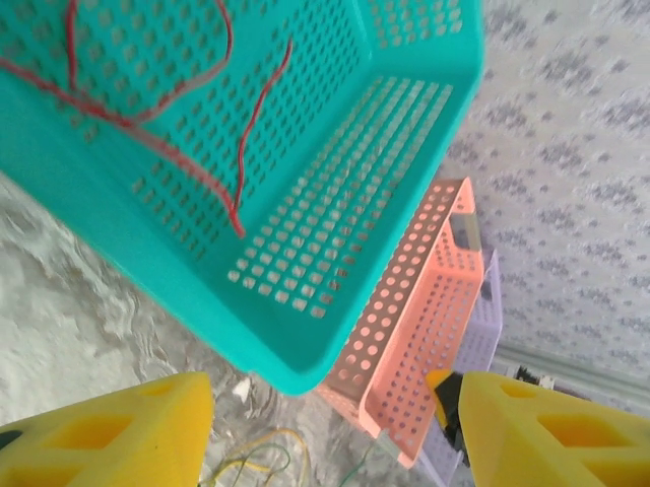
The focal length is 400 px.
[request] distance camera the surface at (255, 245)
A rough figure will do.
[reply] 29 centimetres.
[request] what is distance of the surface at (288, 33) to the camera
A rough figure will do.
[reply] 30 centimetres.
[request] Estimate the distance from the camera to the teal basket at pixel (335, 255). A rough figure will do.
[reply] 27 centimetres.
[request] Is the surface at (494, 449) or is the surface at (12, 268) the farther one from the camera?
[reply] The surface at (12, 268).
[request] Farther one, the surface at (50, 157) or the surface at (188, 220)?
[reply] The surface at (188, 220).
